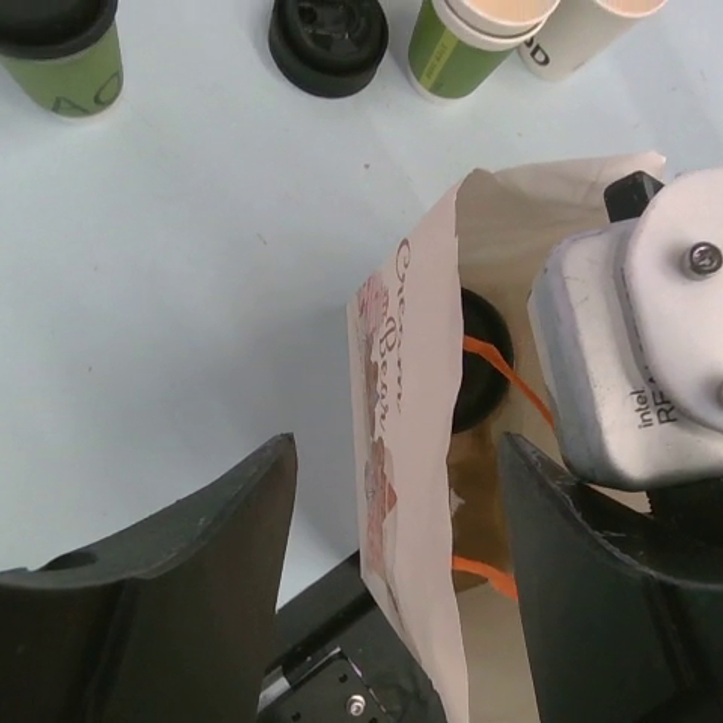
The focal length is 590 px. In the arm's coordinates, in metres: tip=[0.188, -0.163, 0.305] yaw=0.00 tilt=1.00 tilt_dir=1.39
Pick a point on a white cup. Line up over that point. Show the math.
White cup: pixel (580, 29)
Spot straight below the gripper: (293, 428)
Gap right in the picture ≈ 0.208 m
Gap up in the picture ≈ 0.303 m
Picture right, in the arm's axes = (cos(yaw), sin(yaw)) = (cos(0.00), sin(0.00)) = (1.000, 0.000)
Picture up, in the arm's axes = (-sin(yaw), cos(yaw)) = (0.000, 1.000)
Move = gap right * picture right + gap up * picture up = 0.208 * (1.000, 0.000) + 0.303 * (0.000, 1.000) = (0.208, 0.303) m
Goal = tip + move = (0.188, -0.163) + (0.208, 0.303) = (0.396, 0.140) m
Distance to move = sqrt(0.208^2 + 0.303^2) = 0.368 m
Lined up before moving (within 0.02 m)? 0.368 >= 0.02, so no
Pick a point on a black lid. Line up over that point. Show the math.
Black lid: pixel (329, 44)
Spot straight below the gripper: (293, 428)
Gap right in the picture ≈ 0.019 m
Gap up in the picture ≈ 0.282 m
Picture right, in the arm's axes = (cos(yaw), sin(yaw)) = (cos(0.00), sin(0.00)) = (1.000, 0.000)
Picture up, in the arm's axes = (-sin(yaw), cos(yaw)) = (0.000, 1.000)
Move = gap right * picture right + gap up * picture up = 0.019 * (1.000, 0.000) + 0.282 * (0.000, 1.000) = (0.019, 0.282) m
Goal = tip + move = (0.188, -0.163) + (0.019, 0.282) = (0.207, 0.119) m
Distance to move = sqrt(0.019^2 + 0.282^2) = 0.283 m
Lined up before moving (within 0.02 m)? 0.283 >= 0.02, so no
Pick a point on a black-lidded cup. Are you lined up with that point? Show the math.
Black-lidded cup: pixel (57, 45)
Spot straight below the gripper: (293, 428)
Gap right in the picture ≈ -0.138 m
Gap up in the picture ≈ 0.210 m
Picture right, in the arm's axes = (cos(yaw), sin(yaw)) = (cos(0.00), sin(0.00)) = (1.000, 0.000)
Picture up, in the arm's axes = (-sin(yaw), cos(yaw)) = (0.000, 1.000)
Move = gap right * picture right + gap up * picture up = -0.138 * (1.000, 0.000) + 0.210 * (0.000, 1.000) = (-0.138, 0.210) m
Goal = tip + move = (0.188, -0.163) + (-0.138, 0.210) = (0.050, 0.047) m
Distance to move = sqrt((-0.138)^2 + 0.210^2) = 0.251 m
Lined up (within 0.02 m)? 0.251 >= 0.02, so no
